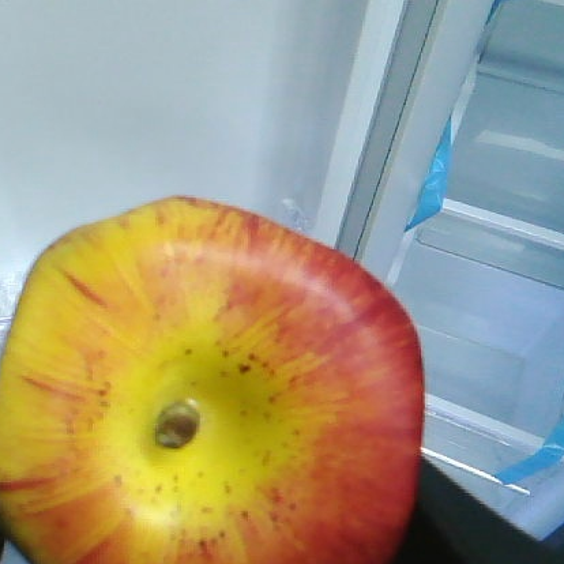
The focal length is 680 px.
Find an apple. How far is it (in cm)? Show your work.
Position in the image: (199, 454)
Endpoints: (1, 363), (414, 494)
Size in pixels = √((414 - 1)² + (494 - 363)²) = 433 px
Physical size ≈ 5.7 cm
Depth = focal length × physical size / size in pixels = 680 × 5.7 / 433 = 9.0 cm
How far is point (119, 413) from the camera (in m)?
0.091
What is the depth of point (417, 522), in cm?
8.6
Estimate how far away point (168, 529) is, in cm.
8.8
